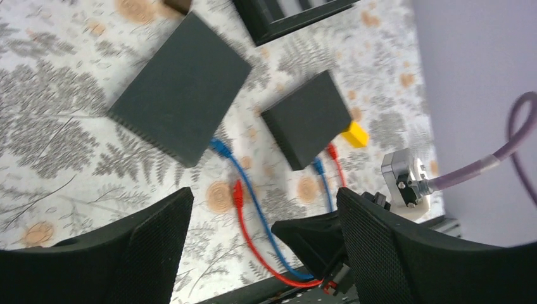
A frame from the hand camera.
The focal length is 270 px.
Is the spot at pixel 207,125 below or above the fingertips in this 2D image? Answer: above
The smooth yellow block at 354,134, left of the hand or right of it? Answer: right
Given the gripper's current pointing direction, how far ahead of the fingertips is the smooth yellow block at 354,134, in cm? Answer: 25.3 centimetres
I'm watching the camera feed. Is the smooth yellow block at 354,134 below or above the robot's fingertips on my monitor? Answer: above
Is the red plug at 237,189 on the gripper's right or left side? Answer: left
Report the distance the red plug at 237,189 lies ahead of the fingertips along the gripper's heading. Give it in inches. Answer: 4.1 inches
